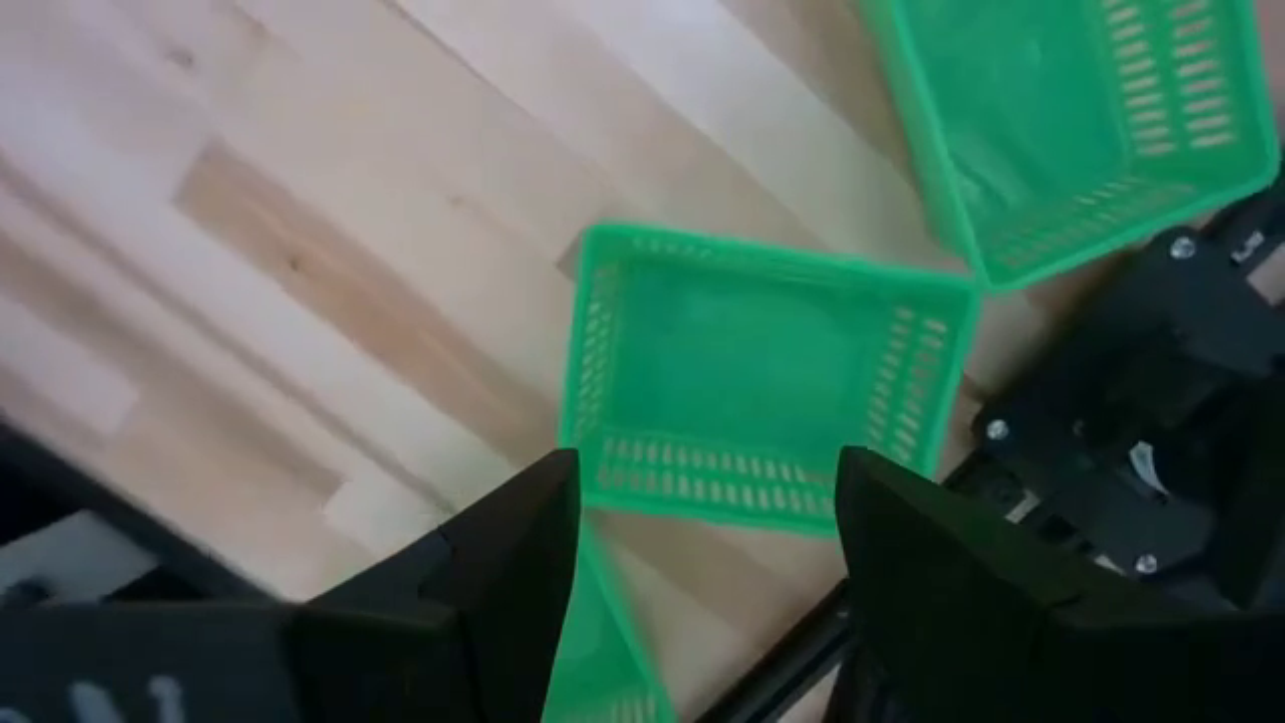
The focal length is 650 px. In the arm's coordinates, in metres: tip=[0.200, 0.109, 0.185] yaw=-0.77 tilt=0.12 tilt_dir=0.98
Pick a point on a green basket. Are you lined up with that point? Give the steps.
Green basket: pixel (765, 354)
Spot straight below the gripper: (676, 301)
Error right in the image ≈ 0.043 m
Error up in the image ≈ -0.026 m
Image right, in the arm's axes = (cos(yaw), sin(yaw)) = (cos(-0.77), sin(-0.77)) = (0.718, -0.696)
Image up, in the arm's axes = (-sin(yaw), cos(yaw)) = (0.696, 0.718)
Move = error right × image right + error up × image up = 0.043 × (0.718, -0.696) + (-0.026) × (0.696, 0.718) = (0.013, -0.049) m
Target = tip + move = (0.200, 0.109) + (0.013, -0.049) = (0.213, 0.060) m
Length of the move = √(0.013² + (-0.049)²) = 0.051 m
Lined up (within 0.02 m)? 0.051 ≥ 0.02, so no
